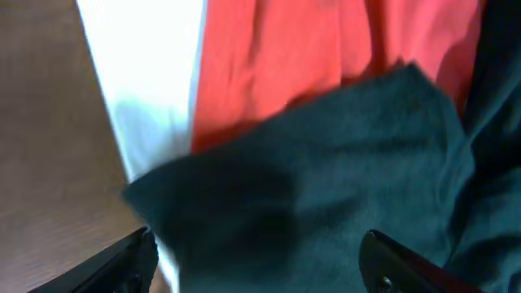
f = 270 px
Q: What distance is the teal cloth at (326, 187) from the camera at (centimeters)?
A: 14cm
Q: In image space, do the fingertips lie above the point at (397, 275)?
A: Yes
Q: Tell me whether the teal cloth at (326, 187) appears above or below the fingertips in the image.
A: Above
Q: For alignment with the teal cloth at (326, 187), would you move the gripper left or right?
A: Right
